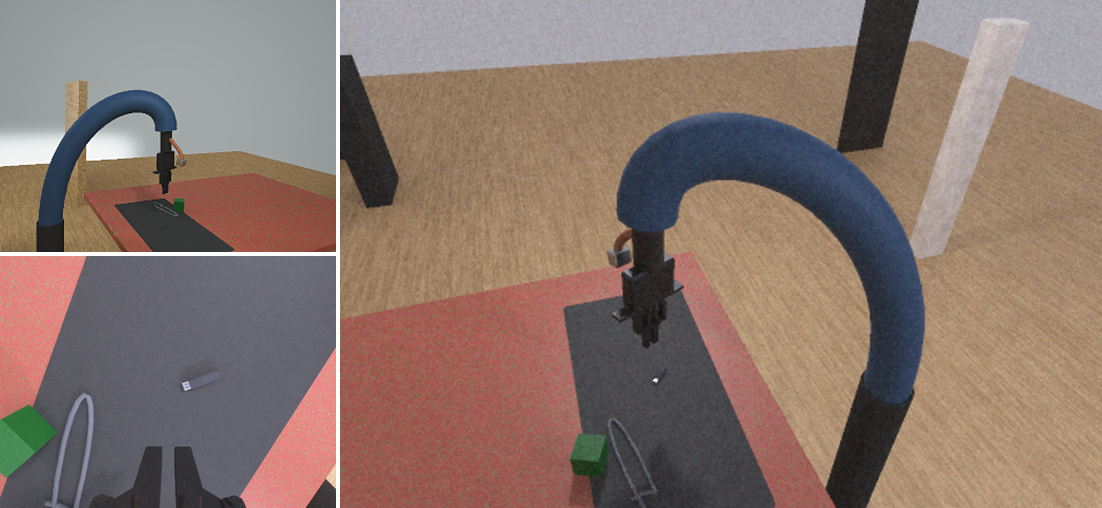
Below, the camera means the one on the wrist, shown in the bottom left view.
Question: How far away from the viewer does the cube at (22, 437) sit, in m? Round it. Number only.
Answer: 0.21

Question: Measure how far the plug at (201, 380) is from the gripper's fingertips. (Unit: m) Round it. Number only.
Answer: 0.11

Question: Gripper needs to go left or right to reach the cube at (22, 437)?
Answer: left

